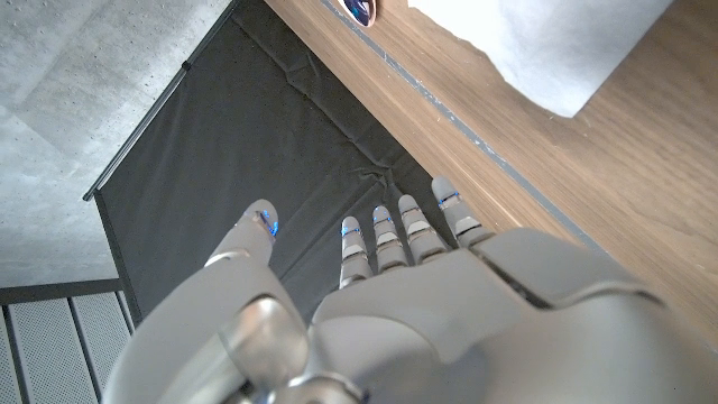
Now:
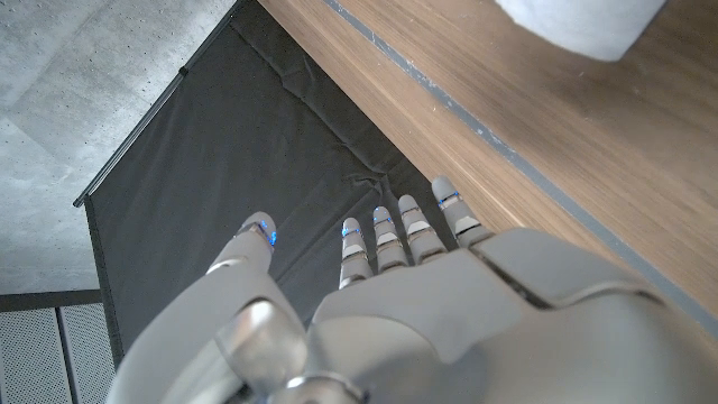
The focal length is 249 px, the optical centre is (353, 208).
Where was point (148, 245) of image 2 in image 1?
[164, 237]
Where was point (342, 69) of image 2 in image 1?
[349, 71]
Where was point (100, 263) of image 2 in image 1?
[116, 253]
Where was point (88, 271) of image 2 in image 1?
[96, 262]
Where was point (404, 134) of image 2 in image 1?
[408, 133]
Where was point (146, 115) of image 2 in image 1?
[151, 109]
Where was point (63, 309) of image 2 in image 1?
[75, 299]
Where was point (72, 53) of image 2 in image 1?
[77, 50]
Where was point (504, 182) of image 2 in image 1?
[496, 182]
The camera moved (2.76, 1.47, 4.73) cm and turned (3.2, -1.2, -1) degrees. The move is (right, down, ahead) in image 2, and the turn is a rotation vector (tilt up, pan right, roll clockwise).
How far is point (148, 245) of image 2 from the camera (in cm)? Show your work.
In image 1: (164, 237)
Lens distortion: small
Corrected for the turn = (164, 237) rotated by (-3.2, 1.2, 1) degrees = (170, 247)
Shift in x = 170 - 148 = 22 px
Pixels from centre = 170 - 353 = -183 px
Depth = (focal length * move right - pixels from centre * move ahead) / shift = (249 * 2.76 - (-183) * 4.73) / 22 = (687.24 - (-865.59)) / 22 = 1552.83 / 22 = 70.6 cm
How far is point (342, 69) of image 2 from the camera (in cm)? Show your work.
In image 1: (349, 71)
Lens distortion: small, but non-square pixels can throw off triangulation
Depth: about 46.6 cm
